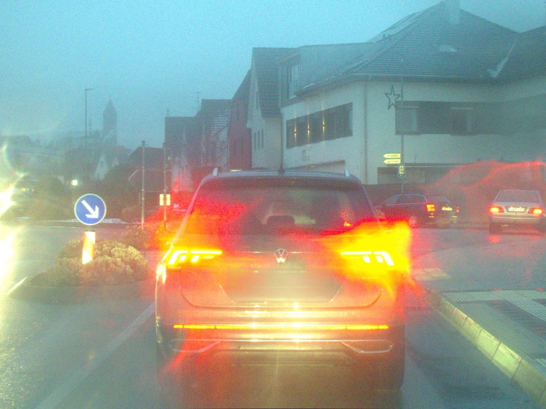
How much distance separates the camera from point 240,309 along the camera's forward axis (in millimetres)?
7707

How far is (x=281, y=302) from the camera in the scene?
7.75 m

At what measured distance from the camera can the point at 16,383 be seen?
8.93 metres

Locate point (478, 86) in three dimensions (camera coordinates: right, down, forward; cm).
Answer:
(1073, -615, 6100)

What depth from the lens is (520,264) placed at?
20.4 metres

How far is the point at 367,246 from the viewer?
25.6 feet

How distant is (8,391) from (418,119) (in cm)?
5273

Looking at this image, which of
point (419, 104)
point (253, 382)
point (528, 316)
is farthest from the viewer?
point (419, 104)

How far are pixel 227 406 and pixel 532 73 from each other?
52272 mm

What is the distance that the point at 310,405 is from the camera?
7.83m

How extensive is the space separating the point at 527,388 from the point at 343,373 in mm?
1927

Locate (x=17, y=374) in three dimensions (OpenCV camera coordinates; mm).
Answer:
(-2037, 1349, 9327)

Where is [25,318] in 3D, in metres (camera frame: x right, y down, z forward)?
(-2.69, 1.23, 12.74)

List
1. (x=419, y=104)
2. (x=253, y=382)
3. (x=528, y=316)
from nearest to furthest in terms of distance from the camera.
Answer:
(x=253, y=382)
(x=528, y=316)
(x=419, y=104)

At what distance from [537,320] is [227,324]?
5045 mm

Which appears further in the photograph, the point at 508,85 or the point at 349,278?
the point at 508,85

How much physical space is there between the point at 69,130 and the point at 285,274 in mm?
8387

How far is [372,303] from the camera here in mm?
7719

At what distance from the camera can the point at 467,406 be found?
7.87 m

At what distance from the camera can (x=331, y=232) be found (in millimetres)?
7757

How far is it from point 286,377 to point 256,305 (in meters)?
0.51

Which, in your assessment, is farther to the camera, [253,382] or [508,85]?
[508,85]
